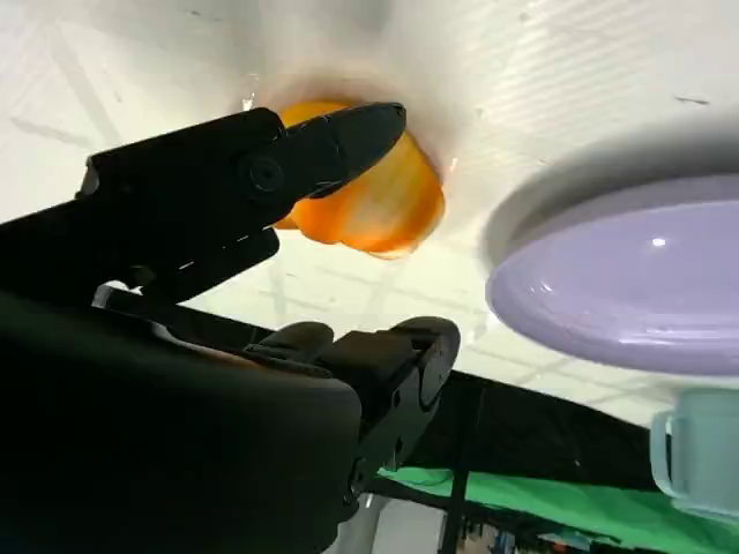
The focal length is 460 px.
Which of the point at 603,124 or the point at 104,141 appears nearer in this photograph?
the point at 603,124

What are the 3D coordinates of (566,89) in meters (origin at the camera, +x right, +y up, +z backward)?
(0.070, 0.068, -0.160)

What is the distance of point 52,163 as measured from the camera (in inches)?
11.56

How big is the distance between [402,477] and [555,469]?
28.3 centimetres

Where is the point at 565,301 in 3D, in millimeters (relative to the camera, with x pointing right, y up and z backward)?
(122, -13, -283)

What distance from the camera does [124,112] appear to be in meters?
0.230

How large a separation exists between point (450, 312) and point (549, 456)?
62.3 centimetres

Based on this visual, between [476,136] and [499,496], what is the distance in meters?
0.827

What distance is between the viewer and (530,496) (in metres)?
0.815

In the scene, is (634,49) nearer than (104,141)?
Yes

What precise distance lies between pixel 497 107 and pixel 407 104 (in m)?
0.035

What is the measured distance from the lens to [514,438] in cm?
83.5

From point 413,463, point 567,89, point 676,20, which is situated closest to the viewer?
point 676,20

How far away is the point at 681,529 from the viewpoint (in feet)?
2.709

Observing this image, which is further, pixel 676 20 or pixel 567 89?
pixel 567 89

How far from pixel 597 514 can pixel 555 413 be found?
189 millimetres

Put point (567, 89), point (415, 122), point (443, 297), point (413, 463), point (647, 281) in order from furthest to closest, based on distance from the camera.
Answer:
point (413, 463), point (443, 297), point (647, 281), point (415, 122), point (567, 89)

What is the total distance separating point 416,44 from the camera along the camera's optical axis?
0.159m

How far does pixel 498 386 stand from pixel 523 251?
2.302 ft

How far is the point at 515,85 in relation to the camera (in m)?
0.164

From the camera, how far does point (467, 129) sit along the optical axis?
0.614 ft

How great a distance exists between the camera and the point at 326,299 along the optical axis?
0.392 m

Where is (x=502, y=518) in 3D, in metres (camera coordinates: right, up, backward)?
(0.355, -0.638, -1.201)
